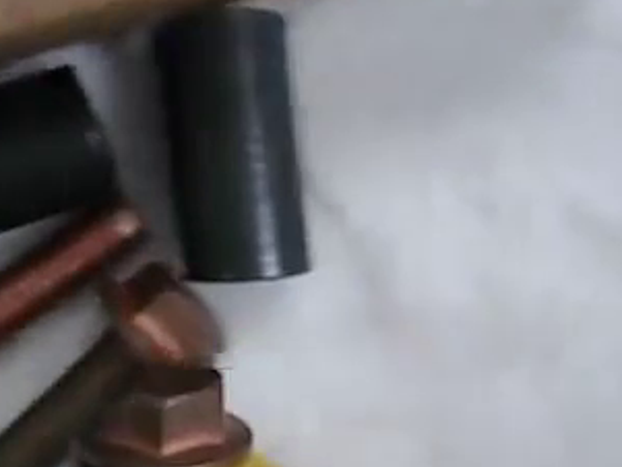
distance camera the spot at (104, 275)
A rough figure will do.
The spot at (104, 275) is at a depth of 14 centimeters.

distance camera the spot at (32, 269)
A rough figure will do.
The spot at (32, 269) is at a depth of 14 centimeters.

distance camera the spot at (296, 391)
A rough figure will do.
The spot at (296, 391) is at a depth of 15 centimeters.

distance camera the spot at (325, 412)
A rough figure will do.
The spot at (325, 412) is at a depth of 15 centimeters.

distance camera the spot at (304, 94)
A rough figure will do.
The spot at (304, 94) is at a depth of 15 centimeters.

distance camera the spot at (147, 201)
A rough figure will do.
The spot at (147, 201) is at a depth of 15 centimeters.

